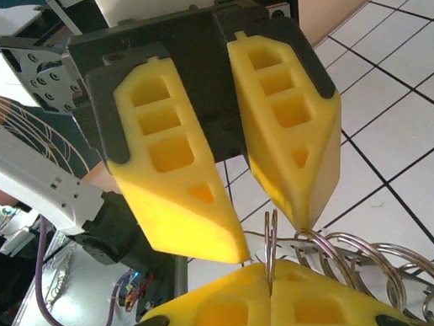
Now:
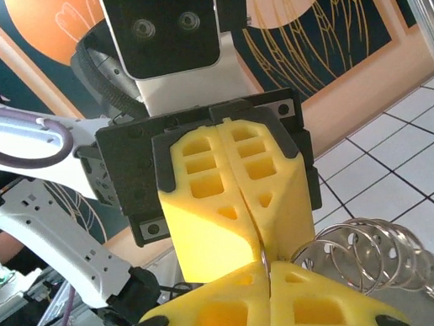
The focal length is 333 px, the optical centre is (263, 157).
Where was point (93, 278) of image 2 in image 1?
[64, 205]
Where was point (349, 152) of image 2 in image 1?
[331, 51]
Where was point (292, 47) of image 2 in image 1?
out of view
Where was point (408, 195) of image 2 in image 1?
[391, 89]
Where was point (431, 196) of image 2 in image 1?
[417, 88]
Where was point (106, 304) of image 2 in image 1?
[82, 230]
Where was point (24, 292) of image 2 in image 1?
[29, 227]
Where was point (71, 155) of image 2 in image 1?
out of view
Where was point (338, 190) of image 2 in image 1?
hidden
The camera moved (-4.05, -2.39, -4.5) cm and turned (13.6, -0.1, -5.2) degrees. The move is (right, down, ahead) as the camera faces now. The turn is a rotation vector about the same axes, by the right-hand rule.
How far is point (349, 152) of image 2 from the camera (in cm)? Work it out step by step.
In image 1: (331, 51)
Lens distortion: small
Without the rotation = (331, 51) rotated by (-13.6, 0.1, 5.2) degrees = (334, 139)
Shift in x = 334 − 349 = -15 px
Pixels from centre = 334 − 263 = 71 px
Depth = (focal length × move right − pixels from centre × move ahead) / shift = (333 × (-4.05) − 71 × (-4.5)) / (-15) = (-1348.65 − (-319.5)) / (-15) = -1029.15 / (-15) = 68.6 cm
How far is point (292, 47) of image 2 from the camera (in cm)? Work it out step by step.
In image 1: out of view, so can't triangulate
Depth by eye ≈ 73.0 cm
